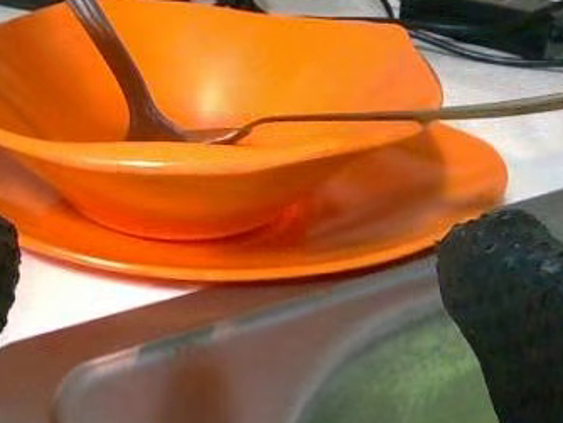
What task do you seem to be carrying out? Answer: I seem to be handling or clearing away used tableware.
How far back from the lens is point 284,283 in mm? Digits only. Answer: 228
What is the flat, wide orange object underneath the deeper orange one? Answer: A plate
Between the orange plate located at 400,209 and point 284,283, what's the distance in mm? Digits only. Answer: 63
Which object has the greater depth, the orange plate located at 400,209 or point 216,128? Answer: point 216,128
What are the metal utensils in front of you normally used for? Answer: Eating food
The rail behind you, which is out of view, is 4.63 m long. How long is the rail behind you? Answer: The rail behind me is 4.63 m long.
